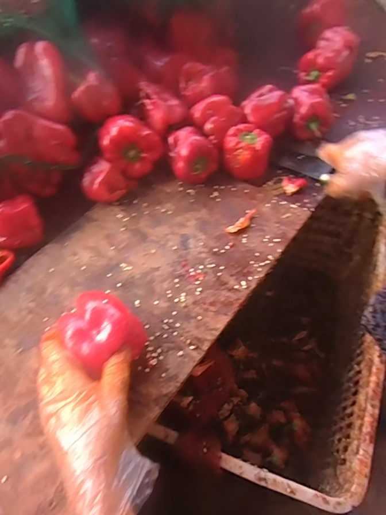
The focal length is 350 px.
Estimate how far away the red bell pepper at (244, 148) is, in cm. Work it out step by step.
Opposite edges: (247, 123), (247, 181)
Real size ≈ 9.9 cm
Apparent size = 181 - 123 = 58 px
Distance = focal length × real size / apparent size = 350 × 9.9 / 58 = 59.7 cm
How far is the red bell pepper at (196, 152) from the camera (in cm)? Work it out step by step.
Opposite edges: (193, 126), (193, 184)
Real size ≈ 9.9 cm
Apparent size = 184 - 126 = 58 px
Distance = focal length × real size / apparent size = 350 × 9.9 / 58 = 59.7 cm
